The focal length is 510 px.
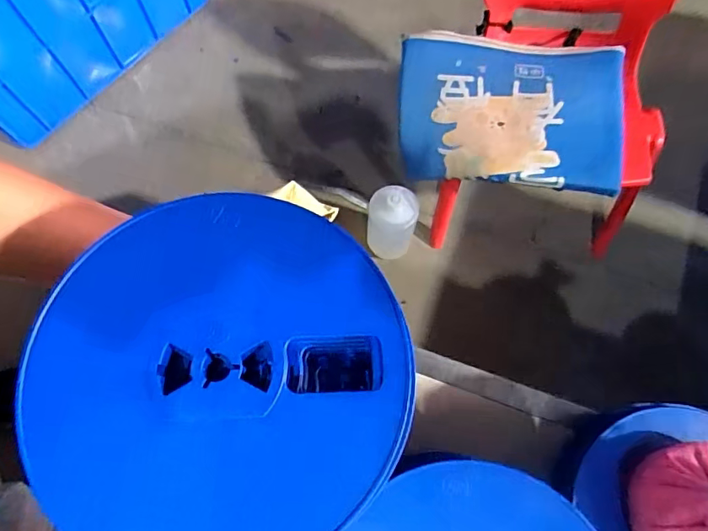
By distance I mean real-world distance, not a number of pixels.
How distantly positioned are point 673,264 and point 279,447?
39.47 inches

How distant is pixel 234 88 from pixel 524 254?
29.20 inches

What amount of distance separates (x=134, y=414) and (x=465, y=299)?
826 millimetres

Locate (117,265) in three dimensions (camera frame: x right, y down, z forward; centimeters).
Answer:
(-11.9, 0.0, 25.9)

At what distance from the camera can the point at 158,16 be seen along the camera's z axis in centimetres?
115.0

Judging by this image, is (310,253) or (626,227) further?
(626,227)

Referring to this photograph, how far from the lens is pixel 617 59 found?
2.599ft

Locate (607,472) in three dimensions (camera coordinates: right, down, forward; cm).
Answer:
(20.2, 16.5, 40.9)

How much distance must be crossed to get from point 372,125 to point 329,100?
0.119m

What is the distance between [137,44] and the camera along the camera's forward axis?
45.08 inches

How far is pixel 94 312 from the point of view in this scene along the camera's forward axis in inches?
9.86

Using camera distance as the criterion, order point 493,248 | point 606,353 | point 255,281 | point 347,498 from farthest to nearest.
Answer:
point 493,248, point 606,353, point 255,281, point 347,498

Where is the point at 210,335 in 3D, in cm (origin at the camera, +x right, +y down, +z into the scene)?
(-6.9, 3.3, 24.5)

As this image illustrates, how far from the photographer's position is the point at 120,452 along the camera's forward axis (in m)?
0.227

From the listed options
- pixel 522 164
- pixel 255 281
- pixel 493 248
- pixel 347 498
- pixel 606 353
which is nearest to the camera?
pixel 347 498

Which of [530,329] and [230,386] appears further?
[530,329]

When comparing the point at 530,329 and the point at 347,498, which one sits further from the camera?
the point at 530,329

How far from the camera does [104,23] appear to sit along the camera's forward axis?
3.494ft

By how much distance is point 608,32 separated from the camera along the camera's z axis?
0.856 metres

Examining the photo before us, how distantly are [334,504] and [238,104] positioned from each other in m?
1.091

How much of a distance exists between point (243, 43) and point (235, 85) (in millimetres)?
102

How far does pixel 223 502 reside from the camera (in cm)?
22.2

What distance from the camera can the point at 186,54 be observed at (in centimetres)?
118.6
